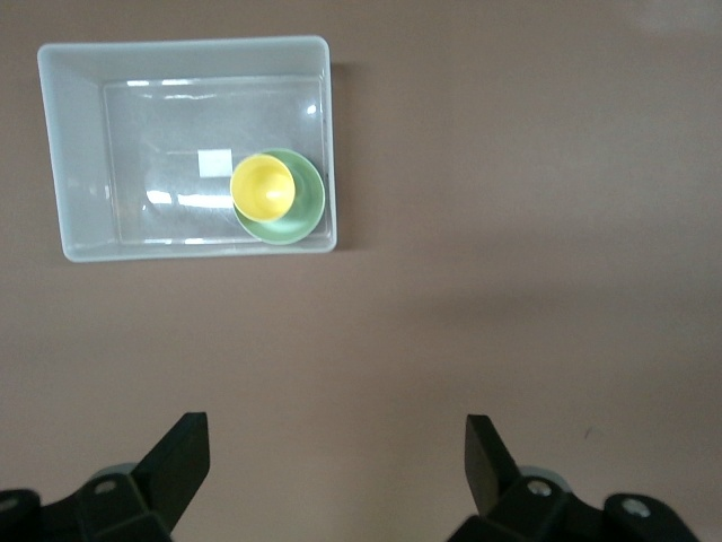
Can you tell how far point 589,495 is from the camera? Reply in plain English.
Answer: Point 589,495 lies at roughly 67.6 centimeters from the camera.
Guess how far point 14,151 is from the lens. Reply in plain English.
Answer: The distance between the lens and point 14,151 is 57.9 centimeters.
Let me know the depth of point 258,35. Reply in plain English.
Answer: Point 258,35 appears at a camera distance of 57.0 centimeters.
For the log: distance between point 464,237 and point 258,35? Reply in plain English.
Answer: The direct distance between point 464,237 and point 258,35 works out to 38.5 centimeters.
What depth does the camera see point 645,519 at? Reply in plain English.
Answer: The range from the camera to point 645,519 is 9.1 centimeters.
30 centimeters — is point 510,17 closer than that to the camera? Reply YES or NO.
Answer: NO
